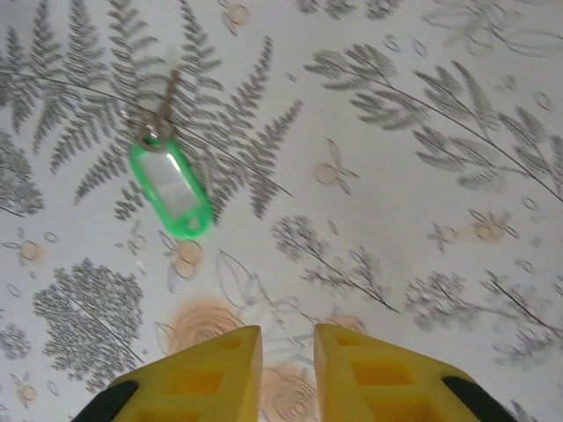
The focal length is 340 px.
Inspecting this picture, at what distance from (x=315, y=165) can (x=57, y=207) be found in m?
0.120

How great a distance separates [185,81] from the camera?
0.143 meters

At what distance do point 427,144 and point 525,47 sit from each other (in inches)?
1.85

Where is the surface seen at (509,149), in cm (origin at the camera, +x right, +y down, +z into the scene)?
(8.3, -2.2, 12.5)

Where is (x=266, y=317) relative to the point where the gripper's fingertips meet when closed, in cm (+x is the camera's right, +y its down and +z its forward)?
(-0.8, 1.0, 5.2)

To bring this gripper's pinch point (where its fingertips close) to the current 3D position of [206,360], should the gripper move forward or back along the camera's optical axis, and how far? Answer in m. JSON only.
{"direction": "back", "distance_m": 0.022}

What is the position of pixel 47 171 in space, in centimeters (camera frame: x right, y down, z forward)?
(-10.9, -1.8, 15.7)

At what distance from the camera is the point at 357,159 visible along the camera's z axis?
0.134 meters

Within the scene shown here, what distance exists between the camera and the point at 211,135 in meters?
0.143

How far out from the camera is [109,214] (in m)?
0.153

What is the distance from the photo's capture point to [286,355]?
0.145 meters

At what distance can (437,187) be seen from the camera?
0.130 metres

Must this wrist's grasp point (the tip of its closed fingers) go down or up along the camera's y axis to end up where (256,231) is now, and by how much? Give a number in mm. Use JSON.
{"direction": "up", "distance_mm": 27}

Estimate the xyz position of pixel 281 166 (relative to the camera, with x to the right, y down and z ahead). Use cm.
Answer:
(-0.1, -1.8, 13.9)

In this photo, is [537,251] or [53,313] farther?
[53,313]

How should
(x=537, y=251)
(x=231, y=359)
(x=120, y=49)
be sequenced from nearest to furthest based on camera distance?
(x=231, y=359), (x=537, y=251), (x=120, y=49)

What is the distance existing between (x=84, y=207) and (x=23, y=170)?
36 millimetres

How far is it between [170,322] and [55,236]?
68mm

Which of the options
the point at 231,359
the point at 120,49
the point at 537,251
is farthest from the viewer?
the point at 120,49

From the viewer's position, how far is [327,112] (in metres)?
0.135

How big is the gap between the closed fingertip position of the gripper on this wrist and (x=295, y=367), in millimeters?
60

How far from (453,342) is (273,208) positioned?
8.9cm

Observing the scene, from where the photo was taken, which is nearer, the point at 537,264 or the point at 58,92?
the point at 537,264

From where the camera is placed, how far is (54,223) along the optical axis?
0.159 m

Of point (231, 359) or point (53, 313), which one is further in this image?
point (53, 313)

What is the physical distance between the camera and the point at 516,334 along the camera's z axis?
0.130 m

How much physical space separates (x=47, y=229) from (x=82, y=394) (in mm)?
81
